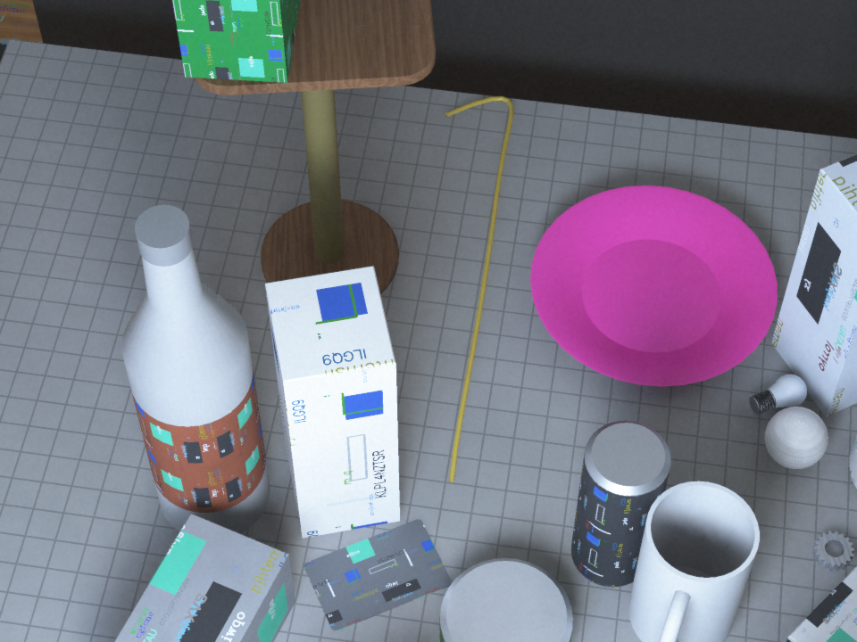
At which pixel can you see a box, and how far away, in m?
(336, 399), 1.100 m

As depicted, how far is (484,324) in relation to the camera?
4.381 feet

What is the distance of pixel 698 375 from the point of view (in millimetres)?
1288

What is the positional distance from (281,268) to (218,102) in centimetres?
17.9

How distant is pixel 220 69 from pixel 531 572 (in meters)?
0.379

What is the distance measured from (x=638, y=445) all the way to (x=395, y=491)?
177 mm

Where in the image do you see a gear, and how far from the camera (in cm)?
(836, 542), 123.0 cm

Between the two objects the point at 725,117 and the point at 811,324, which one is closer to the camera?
the point at 811,324

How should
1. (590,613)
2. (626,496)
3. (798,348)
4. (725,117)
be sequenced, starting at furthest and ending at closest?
(725,117) > (798,348) > (590,613) > (626,496)

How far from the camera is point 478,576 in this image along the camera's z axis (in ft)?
3.879

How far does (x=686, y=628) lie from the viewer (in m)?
1.147

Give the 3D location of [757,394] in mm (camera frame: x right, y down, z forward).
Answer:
(230, 52, 1283)

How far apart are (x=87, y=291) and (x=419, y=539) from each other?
32.0 centimetres

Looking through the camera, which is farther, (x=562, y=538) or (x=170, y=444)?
(x=562, y=538)

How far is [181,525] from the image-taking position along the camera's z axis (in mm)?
1228

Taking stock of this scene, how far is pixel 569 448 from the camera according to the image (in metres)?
1.276

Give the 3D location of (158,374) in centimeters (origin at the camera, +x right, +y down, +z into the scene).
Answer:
(-15.9, 3.2, 107.7)

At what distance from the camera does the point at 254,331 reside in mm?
1332

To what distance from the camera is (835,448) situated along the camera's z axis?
127.6 centimetres
